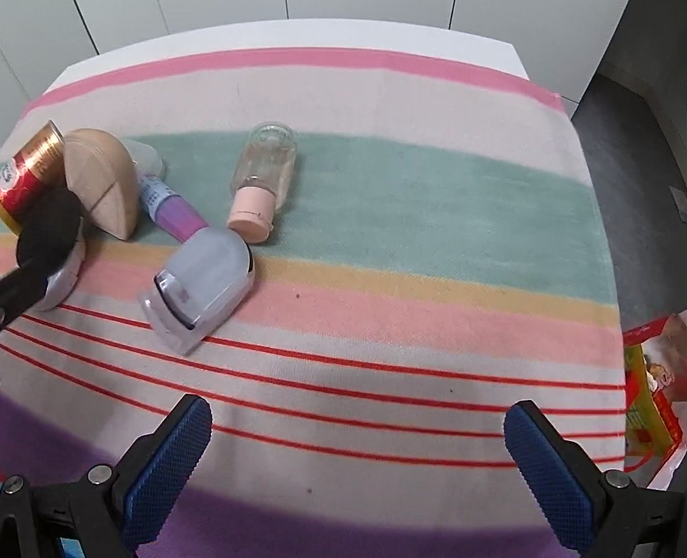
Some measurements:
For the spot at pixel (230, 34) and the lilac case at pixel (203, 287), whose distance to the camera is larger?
the spot at pixel (230, 34)
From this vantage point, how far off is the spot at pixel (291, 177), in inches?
roughly 6.7in
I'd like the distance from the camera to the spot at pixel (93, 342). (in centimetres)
roughly 14.8cm
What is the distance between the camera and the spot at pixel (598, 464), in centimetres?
roughly 11.8cm
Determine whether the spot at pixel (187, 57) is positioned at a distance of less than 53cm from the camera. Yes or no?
yes
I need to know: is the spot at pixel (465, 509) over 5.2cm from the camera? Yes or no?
yes
